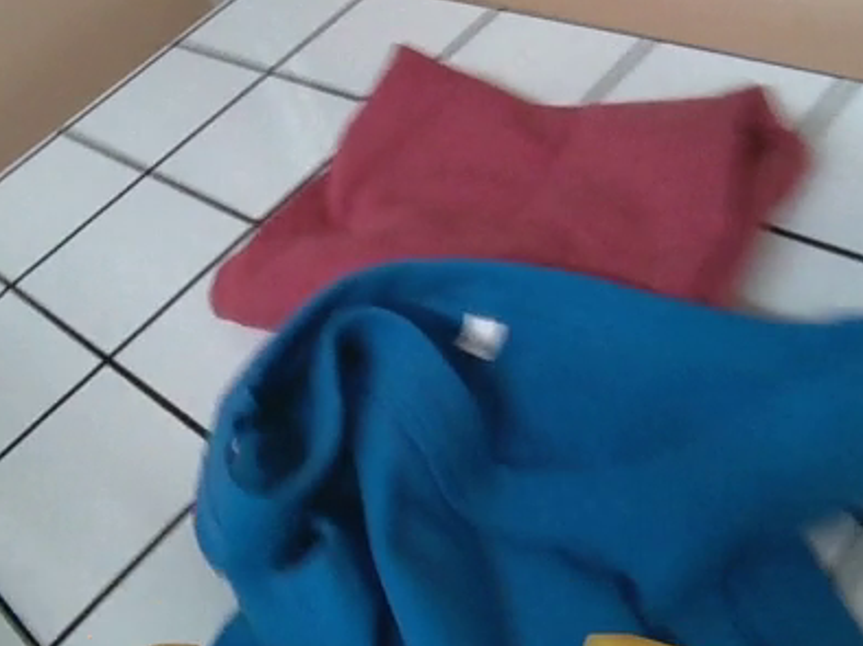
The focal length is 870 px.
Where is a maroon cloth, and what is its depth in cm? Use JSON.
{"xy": [651, 195], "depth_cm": 34.4}
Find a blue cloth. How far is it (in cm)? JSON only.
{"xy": [428, 513], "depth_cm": 26.8}
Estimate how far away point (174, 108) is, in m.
0.533
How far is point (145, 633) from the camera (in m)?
0.306
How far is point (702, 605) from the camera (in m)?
0.250
